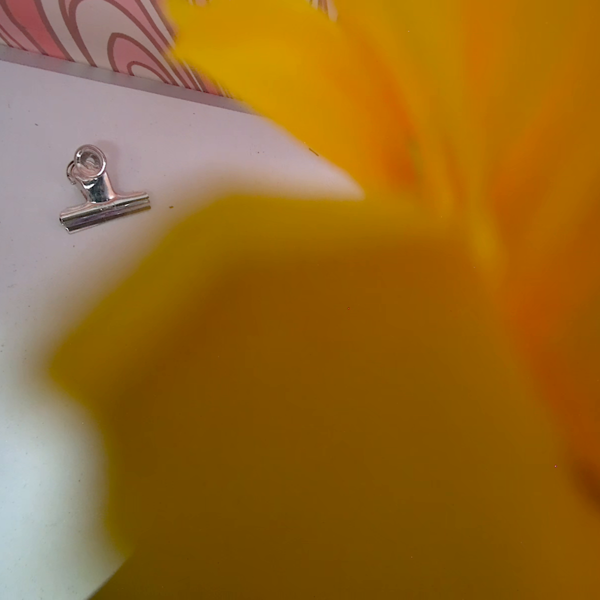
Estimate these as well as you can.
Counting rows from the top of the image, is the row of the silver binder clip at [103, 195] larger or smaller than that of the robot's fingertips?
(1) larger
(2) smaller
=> (2)
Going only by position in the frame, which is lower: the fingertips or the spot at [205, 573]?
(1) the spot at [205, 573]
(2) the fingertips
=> (1)
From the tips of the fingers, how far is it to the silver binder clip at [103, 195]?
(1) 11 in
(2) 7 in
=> (1)
